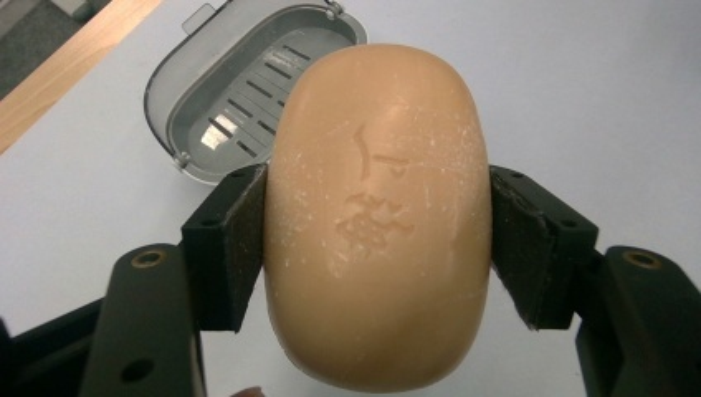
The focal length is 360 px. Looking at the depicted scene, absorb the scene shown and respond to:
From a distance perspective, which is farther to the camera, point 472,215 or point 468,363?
point 468,363

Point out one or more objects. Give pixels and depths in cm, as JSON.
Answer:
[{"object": "soap dish", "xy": [227, 100], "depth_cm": 21.3}]

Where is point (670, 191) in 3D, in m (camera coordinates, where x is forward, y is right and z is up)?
(0.212, 0.192, 0.004)

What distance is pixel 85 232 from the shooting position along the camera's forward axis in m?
0.232

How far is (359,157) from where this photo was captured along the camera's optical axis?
0.085 metres

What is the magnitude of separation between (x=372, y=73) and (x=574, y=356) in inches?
7.64

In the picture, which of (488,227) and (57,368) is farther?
(488,227)

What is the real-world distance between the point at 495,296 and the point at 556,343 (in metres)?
0.039

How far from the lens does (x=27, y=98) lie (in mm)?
296

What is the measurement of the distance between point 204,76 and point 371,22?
0.129m

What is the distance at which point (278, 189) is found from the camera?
0.093 meters

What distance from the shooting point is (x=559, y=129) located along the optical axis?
226 millimetres

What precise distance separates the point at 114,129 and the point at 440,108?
9.90 inches

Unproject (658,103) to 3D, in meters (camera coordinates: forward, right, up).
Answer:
(0.227, 0.198, 0.060)

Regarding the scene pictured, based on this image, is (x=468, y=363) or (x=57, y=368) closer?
(x=57, y=368)

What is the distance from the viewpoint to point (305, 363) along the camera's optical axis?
0.287 feet

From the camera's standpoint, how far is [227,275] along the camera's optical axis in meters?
0.075

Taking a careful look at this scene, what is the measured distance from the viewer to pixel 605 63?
0.237m
